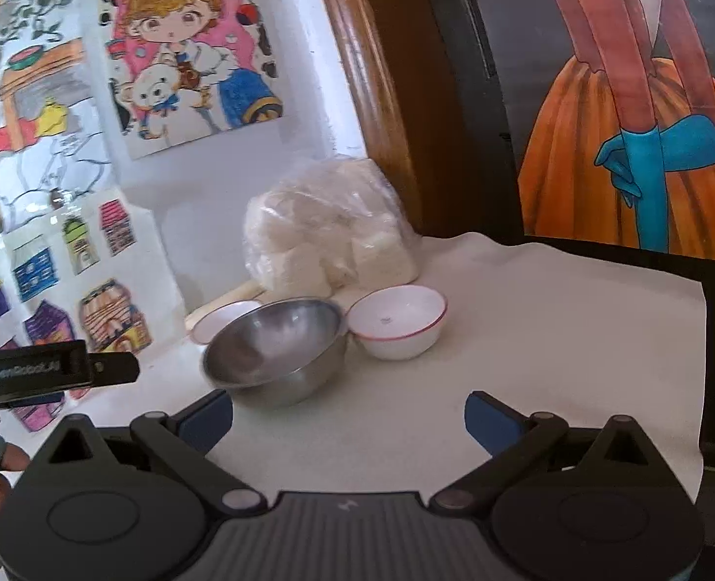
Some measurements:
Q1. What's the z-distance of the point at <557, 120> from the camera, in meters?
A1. Approx. 0.519m

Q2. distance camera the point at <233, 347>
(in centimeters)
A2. Approx. 30.8cm

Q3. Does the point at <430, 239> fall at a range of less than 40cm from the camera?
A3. No

